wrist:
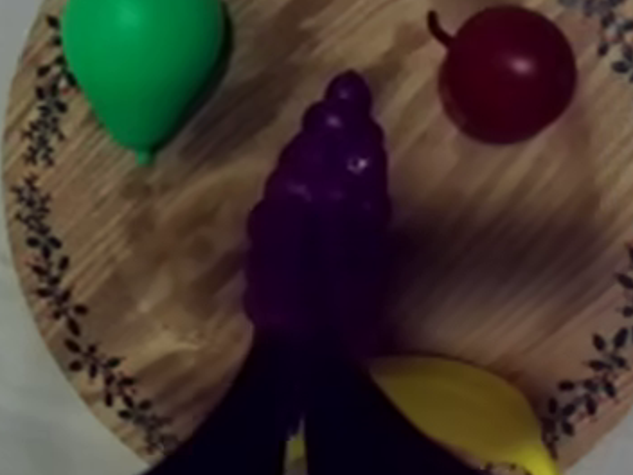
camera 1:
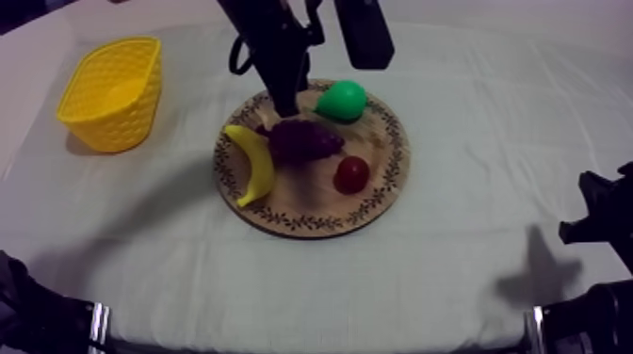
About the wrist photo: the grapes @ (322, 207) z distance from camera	10 inches
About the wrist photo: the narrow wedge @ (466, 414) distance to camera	11 inches
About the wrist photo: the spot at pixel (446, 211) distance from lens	12 inches
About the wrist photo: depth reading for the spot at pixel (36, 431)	14 inches
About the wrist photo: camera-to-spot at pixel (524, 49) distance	9 inches
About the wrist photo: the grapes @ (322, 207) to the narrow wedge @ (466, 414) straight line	4 inches
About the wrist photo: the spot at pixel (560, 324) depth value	11 inches
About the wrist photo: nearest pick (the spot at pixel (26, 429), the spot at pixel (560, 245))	The spot at pixel (560, 245)
